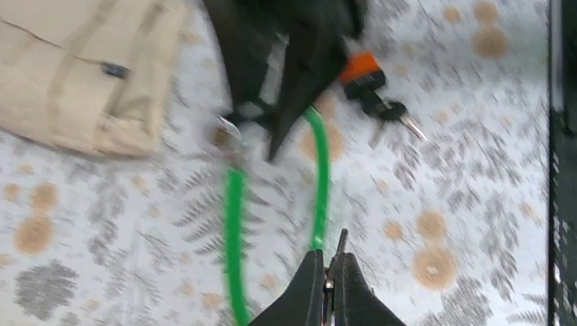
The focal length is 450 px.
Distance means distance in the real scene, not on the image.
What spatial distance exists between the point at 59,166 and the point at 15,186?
0.166 feet

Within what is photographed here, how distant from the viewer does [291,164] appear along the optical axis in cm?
48.1

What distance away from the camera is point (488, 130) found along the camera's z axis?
463mm

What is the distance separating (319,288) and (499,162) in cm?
40.5

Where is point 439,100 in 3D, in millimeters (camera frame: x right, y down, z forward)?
(164, -68, 483)

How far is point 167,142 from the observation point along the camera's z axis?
1.673 ft

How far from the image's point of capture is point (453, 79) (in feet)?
1.604

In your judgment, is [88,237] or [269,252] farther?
[88,237]

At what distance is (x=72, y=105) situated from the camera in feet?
1.591

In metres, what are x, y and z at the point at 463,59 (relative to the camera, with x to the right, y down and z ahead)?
(0.195, -0.115, 0.495)

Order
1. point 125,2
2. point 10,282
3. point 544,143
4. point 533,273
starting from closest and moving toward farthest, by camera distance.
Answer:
point 533,273 → point 544,143 → point 10,282 → point 125,2

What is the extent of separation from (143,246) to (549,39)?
494mm

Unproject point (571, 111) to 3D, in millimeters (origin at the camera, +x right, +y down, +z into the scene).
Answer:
(295, -54, 447)

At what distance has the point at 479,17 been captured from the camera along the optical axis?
511mm

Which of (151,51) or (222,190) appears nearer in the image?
(222,190)

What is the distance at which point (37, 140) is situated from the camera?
0.511 metres

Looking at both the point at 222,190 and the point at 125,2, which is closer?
the point at 222,190

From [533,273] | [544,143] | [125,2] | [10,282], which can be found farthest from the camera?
[125,2]

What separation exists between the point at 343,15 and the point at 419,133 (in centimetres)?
29.3

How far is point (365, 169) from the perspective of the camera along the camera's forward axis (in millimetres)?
467

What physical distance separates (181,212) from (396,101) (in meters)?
0.253

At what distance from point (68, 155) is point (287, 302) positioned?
0.486 metres

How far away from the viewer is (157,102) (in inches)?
20.30
